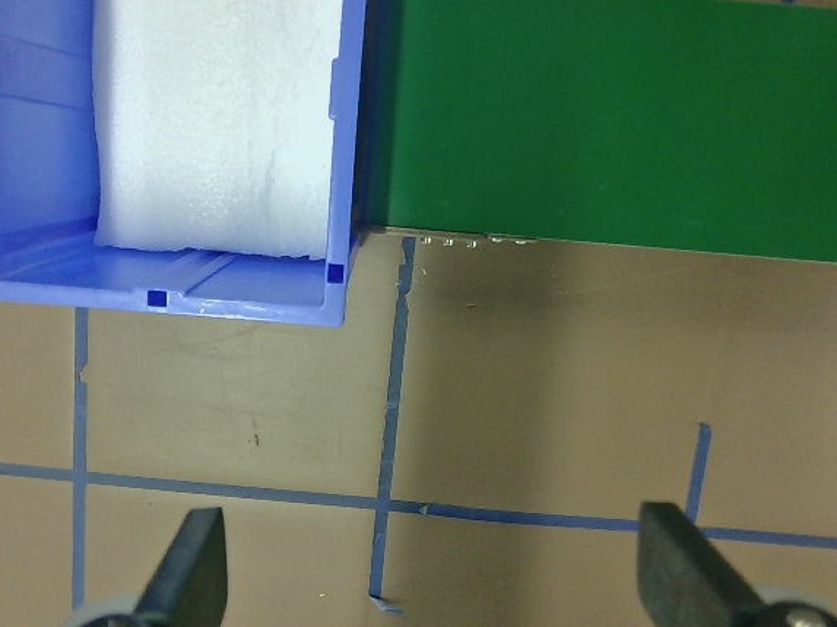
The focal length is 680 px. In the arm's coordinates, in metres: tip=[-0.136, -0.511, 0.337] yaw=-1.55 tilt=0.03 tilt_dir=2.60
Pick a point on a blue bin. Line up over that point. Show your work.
Blue bin: at (34, 143)
Going straight down, the gripper lands at: (400, 292)
Error right in the picture ≈ -0.212 m
Error up in the picture ≈ 0.107 m
Picture right, in the arm's axes = (cos(yaw), sin(yaw)) = (cos(-1.55), sin(-1.55)) = (0.021, -1.000)
Picture up, in the arm's axes = (-sin(yaw), cos(yaw)) = (1.000, 0.021)
Move = error right · picture right + error up · picture up = -0.212 · (0.021, -1.000) + 0.107 · (1.000, 0.021) = (0.103, 0.214) m
Target = tip + move = (-0.136, -0.511) + (0.103, 0.214) = (-0.033, -0.297) m
Distance to move = √(0.103² + 0.214²) = 0.237 m
Lined up already (within 0.02 m)? 0.237 ≥ 0.02, so no
